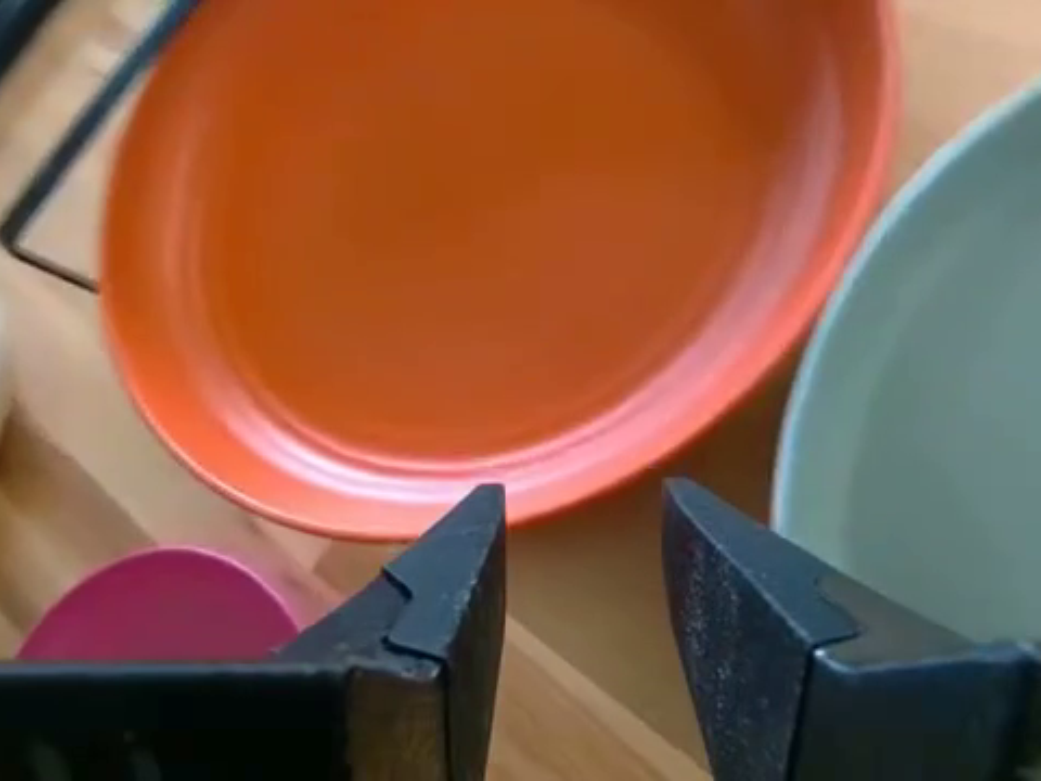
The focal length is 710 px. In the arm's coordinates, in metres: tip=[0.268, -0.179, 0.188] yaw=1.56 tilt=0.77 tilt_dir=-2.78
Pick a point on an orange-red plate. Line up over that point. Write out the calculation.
Orange-red plate: at (489, 213)
Going straight down, the gripper lands at: (706, 594)
Error right in the image ≈ -0.037 m
Error up in the image ≈ 0.092 m
Image right, in the arm's axes = (cos(yaw), sin(yaw)) = (cos(1.56), sin(1.56)) = (0.011, 1.000)
Image up, in the arm's axes = (-sin(yaw), cos(yaw)) = (-1.000, 0.011)
Move = error right · image right + error up · image up = -0.037 · (0.011, 1.000) + 0.092 · (-1.000, 0.011) = (-0.092, -0.036) m
New position = tip + move = (0.268, -0.179) + (-0.092, -0.036) = (0.176, -0.215) m
Distance to move = √((-0.092)² + (-0.036)²) = 0.099 m
Lined up before the move (within 0.02 m)? 0.099 ≥ 0.02, so no
